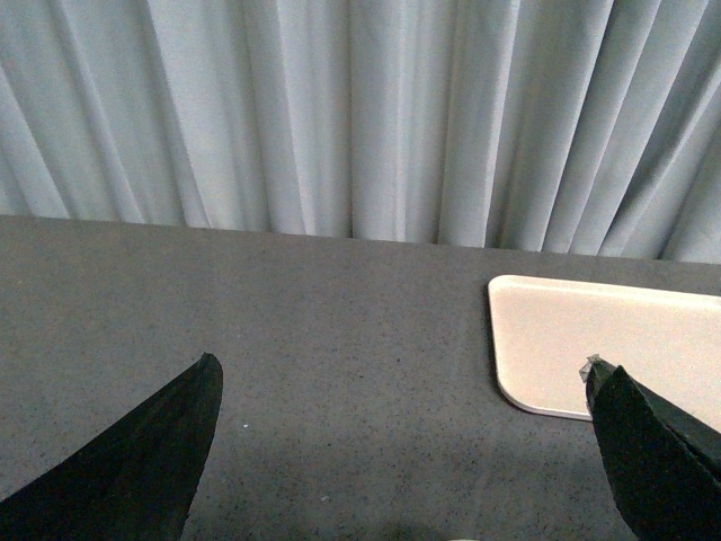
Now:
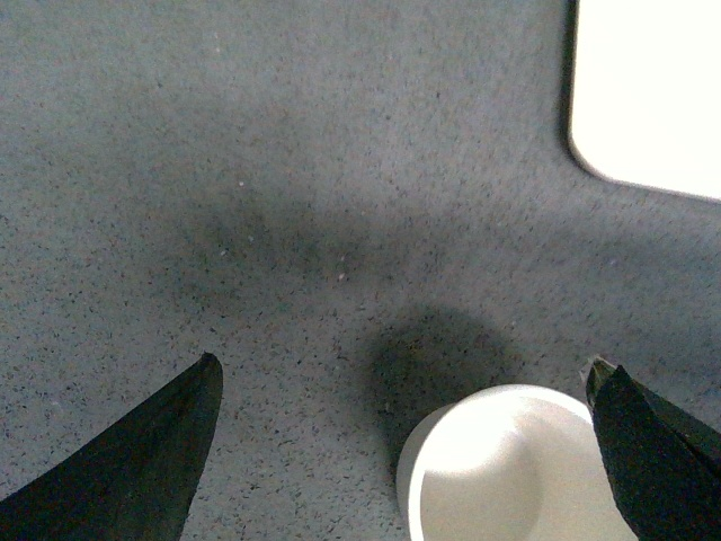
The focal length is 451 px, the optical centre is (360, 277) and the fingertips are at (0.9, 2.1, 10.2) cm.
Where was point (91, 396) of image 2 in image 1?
out of view
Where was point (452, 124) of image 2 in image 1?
[410, 379]
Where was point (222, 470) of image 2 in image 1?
out of view
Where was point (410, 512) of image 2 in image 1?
out of view
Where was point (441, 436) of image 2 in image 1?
out of view
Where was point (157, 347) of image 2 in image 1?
out of view
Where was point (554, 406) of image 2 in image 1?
out of view
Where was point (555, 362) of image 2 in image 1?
out of view
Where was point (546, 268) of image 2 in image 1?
[499, 486]
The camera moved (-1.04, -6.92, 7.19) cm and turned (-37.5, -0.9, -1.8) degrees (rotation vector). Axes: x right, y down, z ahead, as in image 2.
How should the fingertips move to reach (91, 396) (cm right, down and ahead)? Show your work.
In image 1: out of view, so can't triangulate
Depth by eye ≈ 24.8 cm
Right of the camera = (x − centre x) × depth ÷ focal length = (91 − 360) × 24.8 ÷ 451 = -14.8 cm
Down from the camera = (y − centre y) × depth ÷ focal length = (396 − 277) × 24.8 ÷ 451 = 6.5 cm
Offset = (right, down, depth) − fingertips = (-14.8, 6.5, 24.8) − (0.9, 2.1, 10.2) = (-15.7, 4.4, 14.6) cm
Is that point where the fingertips would close? no
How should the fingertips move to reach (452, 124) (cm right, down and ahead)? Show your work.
In image 1: (410, 379)
Lens distortion: small
Without the rotation = (410, 379) rotated by (37.5, 0.9, 1.8) degrees = (423, 71)
Shift in y = 71 − 124 = -53 px
Pixels from centre = 71 − 277 = -206 px
Depth = (focal length × move down − pixels from centre × move ahead) ÷ shift = (451 × (-6.92) − (-206) × 7.19) ÷ (-53) = (-3120.92 − (-1481.14)) ÷ (-53) = -1639.78 ÷ (-53) = 30.9 cm
Right of the camera = (x − centre x) × depth ÷ focal length = (452 − 360) × 30.9 ÷ 451 = 6.3 cm
Down from the camera = (y − centre y) × depth ÷ focal length = (124 − 277) × 30.9 ÷ 451 = -10.5 cm
Offset = (right, down, depth) − fingertips = (6.3, -10.5, 30.9) − (0.9, 2.1, 10.2) = (5.4, -12.6, 20.7) cm
Is that point where the fingertips would close? no
